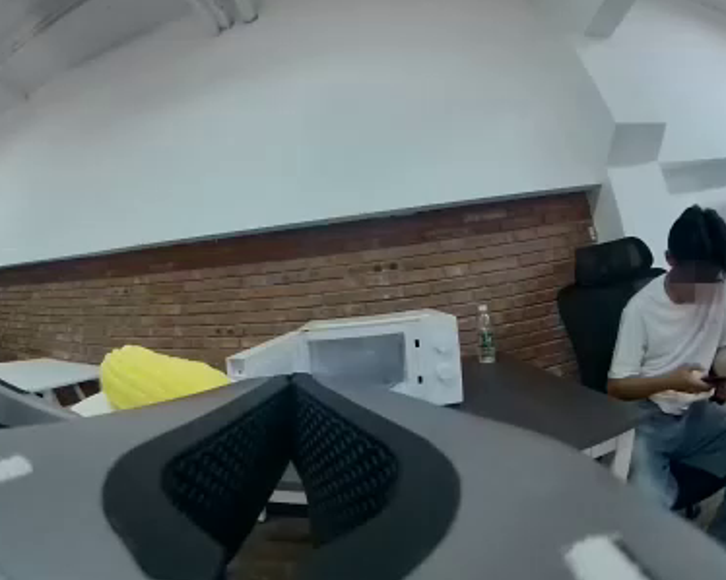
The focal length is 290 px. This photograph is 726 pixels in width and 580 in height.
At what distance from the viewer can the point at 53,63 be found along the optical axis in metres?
1.07

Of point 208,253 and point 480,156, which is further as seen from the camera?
point 208,253

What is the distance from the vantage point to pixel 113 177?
119.8 cm

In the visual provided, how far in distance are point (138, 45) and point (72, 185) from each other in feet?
3.68

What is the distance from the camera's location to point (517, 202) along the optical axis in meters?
1.32

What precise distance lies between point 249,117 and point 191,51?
0.74 meters

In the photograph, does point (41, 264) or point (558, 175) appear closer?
point (558, 175)

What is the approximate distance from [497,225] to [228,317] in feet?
4.40

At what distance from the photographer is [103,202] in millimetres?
1200

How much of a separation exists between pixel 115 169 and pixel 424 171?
66.29 inches

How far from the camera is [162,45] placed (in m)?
1.19

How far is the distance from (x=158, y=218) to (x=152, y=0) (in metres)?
1.59

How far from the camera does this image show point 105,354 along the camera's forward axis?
1.34 m

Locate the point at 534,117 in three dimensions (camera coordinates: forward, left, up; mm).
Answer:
(1193, -856, 766)

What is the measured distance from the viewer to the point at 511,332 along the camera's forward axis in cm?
132.5

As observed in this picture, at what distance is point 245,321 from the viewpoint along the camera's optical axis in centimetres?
133.2

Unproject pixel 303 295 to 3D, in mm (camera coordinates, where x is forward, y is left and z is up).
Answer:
(1329, 267, -31)

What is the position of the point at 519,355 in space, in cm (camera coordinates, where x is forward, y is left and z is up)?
(132.7, -71.1, -31.1)

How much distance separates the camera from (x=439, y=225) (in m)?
1.32

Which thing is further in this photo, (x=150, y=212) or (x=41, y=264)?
(x=41, y=264)

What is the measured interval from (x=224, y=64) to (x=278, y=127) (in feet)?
1.94
